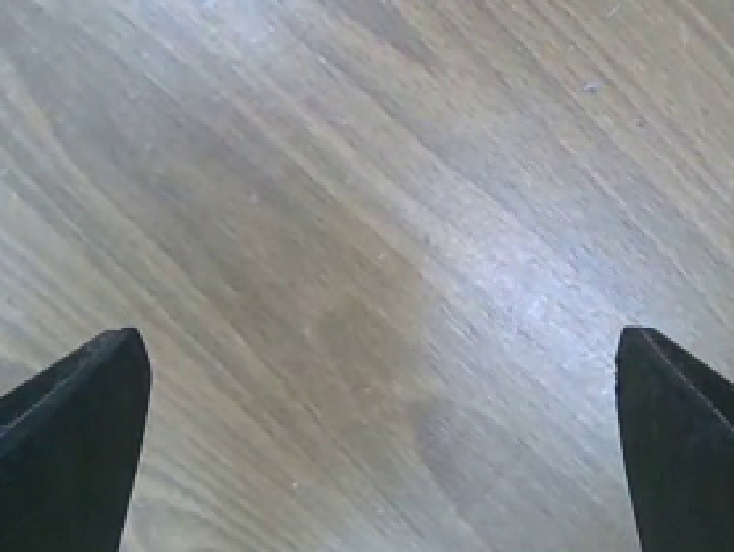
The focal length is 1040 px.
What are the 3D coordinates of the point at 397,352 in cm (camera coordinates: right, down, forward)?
(0.8, 2.0, 27.6)

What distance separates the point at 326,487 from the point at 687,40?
153mm

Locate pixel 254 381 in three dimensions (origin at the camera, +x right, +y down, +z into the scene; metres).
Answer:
(-0.029, 0.027, 0.275)

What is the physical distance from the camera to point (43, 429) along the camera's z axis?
112 millimetres

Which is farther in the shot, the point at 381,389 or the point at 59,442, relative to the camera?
the point at 381,389

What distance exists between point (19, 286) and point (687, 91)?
0.183m

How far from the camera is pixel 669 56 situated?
273 millimetres

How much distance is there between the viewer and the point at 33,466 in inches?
4.30

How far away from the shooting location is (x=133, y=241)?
0.271m

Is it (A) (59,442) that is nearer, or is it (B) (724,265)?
(A) (59,442)

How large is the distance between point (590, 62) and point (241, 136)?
0.094 m

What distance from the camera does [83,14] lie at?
10.48 inches

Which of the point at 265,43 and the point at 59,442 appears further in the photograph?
the point at 265,43

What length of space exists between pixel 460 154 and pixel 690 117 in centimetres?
6.3

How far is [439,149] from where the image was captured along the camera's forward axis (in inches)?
10.72

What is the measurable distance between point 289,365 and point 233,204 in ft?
0.146

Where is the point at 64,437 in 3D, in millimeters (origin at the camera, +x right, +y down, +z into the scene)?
(-34, 18, 118)

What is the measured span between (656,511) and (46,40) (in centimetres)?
20.4

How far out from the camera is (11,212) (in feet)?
0.884

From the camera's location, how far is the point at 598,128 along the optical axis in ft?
0.897

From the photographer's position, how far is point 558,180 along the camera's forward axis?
0.274 m
